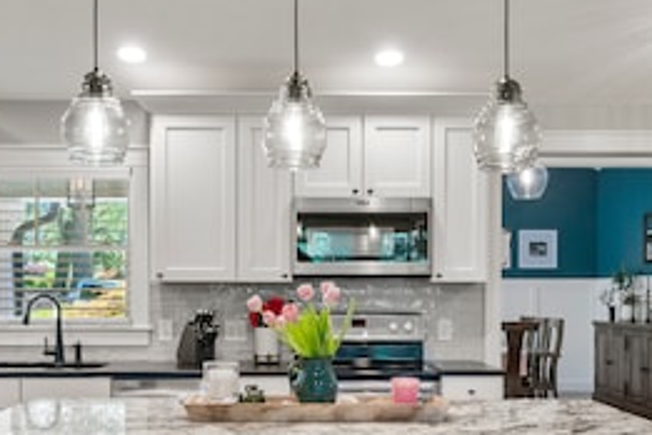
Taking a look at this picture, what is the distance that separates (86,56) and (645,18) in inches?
113

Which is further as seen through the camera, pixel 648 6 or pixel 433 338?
pixel 433 338

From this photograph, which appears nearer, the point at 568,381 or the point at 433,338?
the point at 433,338

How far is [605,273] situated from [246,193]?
703cm

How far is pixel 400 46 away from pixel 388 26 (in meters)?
0.21

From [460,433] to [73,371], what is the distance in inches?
105

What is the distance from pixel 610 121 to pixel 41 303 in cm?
370

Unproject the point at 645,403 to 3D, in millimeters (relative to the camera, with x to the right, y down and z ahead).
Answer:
(3029, 1771, 7498)

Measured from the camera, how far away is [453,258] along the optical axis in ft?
15.5

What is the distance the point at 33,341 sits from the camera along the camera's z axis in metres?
4.92

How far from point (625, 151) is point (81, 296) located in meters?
3.50

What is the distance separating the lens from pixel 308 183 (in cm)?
474

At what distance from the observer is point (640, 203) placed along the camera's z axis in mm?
9325

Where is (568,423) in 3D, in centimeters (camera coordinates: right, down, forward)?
(74, 63, 241)

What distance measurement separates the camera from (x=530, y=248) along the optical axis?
10.8 metres

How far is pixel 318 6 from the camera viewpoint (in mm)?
4019

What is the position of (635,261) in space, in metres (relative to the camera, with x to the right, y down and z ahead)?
(3.59, 0.53, 9.35)

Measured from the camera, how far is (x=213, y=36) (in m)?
4.25

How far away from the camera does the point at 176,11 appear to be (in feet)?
13.2

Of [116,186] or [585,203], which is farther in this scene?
[585,203]

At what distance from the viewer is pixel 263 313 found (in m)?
2.74

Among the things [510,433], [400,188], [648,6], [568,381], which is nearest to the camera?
[510,433]

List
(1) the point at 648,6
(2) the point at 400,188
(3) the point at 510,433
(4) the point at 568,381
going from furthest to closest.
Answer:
(4) the point at 568,381 > (2) the point at 400,188 > (1) the point at 648,6 > (3) the point at 510,433
